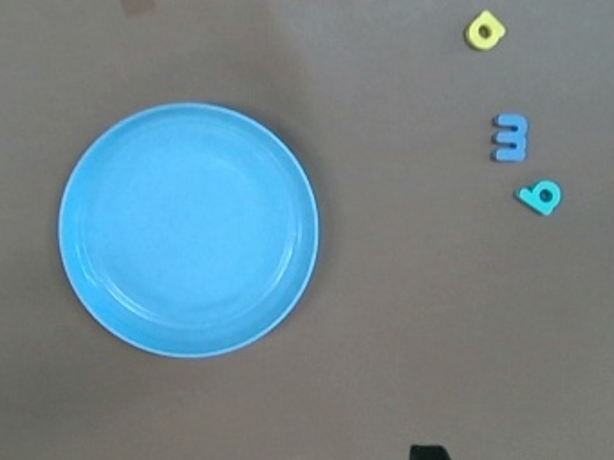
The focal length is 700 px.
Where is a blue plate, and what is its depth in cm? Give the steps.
Location: (190, 220)
Endpoints: (60, 230), (316, 230)
Apparent size = 316 - 60 = 256 px
Physical size ≈ 19.7 cm
Depth = focal length · physical size / apparent size = 700 · 19.7 / 256 = 53.9 cm
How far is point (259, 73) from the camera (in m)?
0.544
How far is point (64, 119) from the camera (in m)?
0.543
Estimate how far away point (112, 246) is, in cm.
55.2
